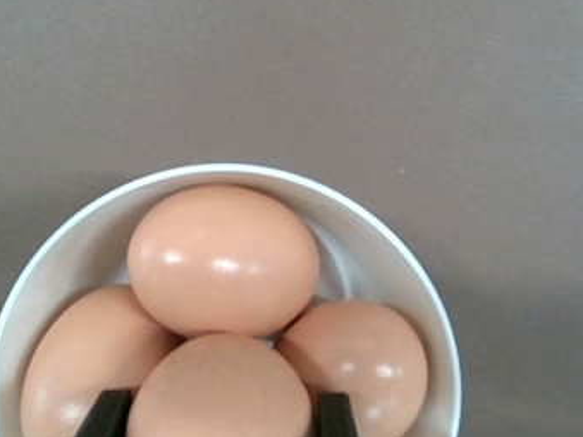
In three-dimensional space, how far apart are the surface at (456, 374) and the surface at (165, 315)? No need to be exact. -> Approximately 74 millimetres
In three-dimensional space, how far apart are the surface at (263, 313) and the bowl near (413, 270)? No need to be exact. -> Approximately 40 millimetres
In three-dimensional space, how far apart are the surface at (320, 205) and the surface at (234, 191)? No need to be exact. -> Approximately 24 millimetres
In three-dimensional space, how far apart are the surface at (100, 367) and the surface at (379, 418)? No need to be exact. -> Approximately 69 millimetres
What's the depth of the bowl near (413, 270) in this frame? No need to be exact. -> Approximately 172 millimetres
